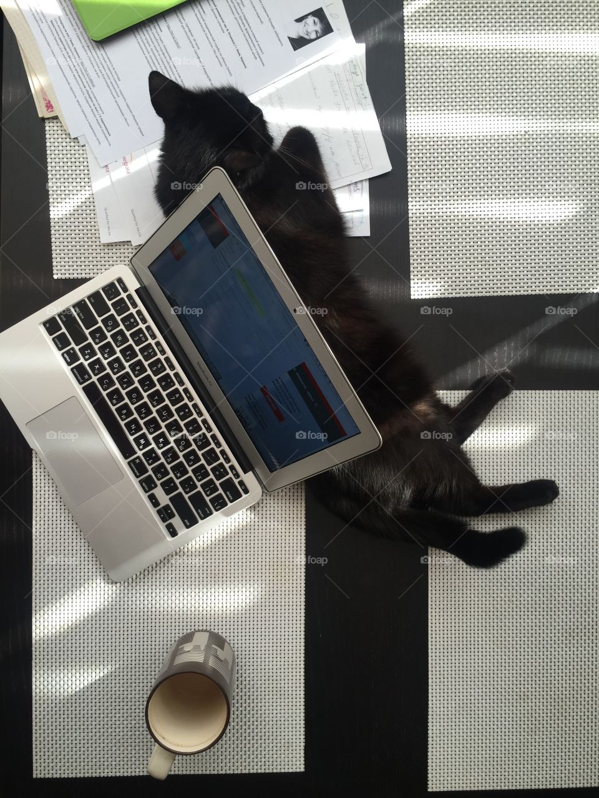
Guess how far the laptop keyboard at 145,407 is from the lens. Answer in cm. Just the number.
69.9
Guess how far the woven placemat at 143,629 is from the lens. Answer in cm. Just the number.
74.9
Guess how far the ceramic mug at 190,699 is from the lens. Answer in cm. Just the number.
67.7
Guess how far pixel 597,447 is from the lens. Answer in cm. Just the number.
76.8
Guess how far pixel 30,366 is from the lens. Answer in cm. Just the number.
70.1
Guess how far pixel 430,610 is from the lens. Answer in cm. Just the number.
75.8
